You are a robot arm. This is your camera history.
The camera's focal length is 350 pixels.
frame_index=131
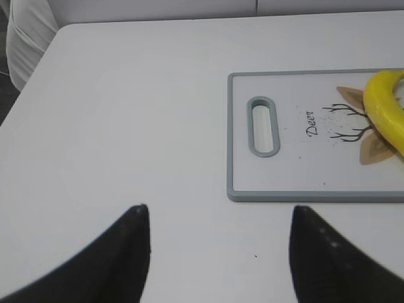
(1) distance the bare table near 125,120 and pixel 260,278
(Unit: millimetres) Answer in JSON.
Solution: {"result_mm": 280}
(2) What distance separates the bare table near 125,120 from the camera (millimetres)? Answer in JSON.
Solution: {"result_mm": 497}
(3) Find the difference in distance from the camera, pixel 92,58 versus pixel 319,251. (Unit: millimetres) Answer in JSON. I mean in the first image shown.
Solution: {"result_mm": 513}
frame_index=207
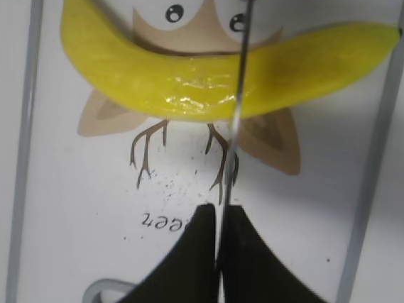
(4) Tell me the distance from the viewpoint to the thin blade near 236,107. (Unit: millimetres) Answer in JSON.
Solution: {"result_mm": 175}
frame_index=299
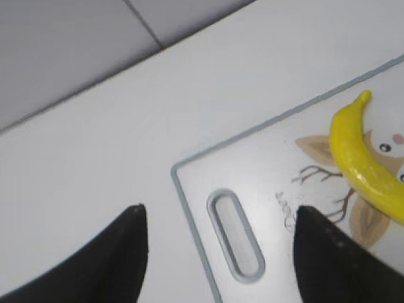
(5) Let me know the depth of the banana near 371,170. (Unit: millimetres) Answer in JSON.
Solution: {"result_mm": 346}
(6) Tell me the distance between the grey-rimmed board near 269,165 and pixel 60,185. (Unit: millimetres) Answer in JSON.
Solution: {"result_mm": 291}
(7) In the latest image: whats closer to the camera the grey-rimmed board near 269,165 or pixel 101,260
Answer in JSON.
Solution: {"result": "pixel 101,260"}
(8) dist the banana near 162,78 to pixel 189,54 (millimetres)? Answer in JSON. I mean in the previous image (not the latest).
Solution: {"result_mm": 34}
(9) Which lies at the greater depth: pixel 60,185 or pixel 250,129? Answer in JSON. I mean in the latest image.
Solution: {"result": "pixel 60,185"}
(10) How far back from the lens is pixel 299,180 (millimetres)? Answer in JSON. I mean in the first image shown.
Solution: {"result_mm": 401}
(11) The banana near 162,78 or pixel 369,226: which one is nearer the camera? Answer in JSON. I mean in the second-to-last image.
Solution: {"result": "banana near 162,78"}
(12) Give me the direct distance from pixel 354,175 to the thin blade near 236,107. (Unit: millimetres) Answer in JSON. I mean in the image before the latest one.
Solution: {"result_mm": 86}
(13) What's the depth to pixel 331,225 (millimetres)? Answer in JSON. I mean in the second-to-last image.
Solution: {"result_mm": 212}
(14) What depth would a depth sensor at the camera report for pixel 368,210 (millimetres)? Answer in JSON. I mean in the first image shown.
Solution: {"result_mm": 380}
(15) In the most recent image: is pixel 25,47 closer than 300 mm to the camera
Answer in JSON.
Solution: {"result": false}
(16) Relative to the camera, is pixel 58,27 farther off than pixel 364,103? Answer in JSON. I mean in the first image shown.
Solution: {"result": true}
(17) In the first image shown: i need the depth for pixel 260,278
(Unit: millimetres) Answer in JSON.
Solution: {"result_mm": 343}
